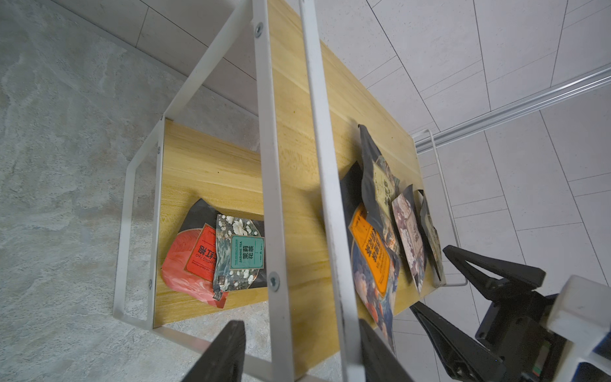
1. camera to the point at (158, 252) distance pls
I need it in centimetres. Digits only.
19.8
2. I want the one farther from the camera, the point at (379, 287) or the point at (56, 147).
point at (56, 147)
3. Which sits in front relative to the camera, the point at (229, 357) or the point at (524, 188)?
point at (229, 357)
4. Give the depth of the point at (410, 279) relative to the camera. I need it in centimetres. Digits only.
18.5
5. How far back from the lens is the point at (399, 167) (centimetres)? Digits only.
24.6
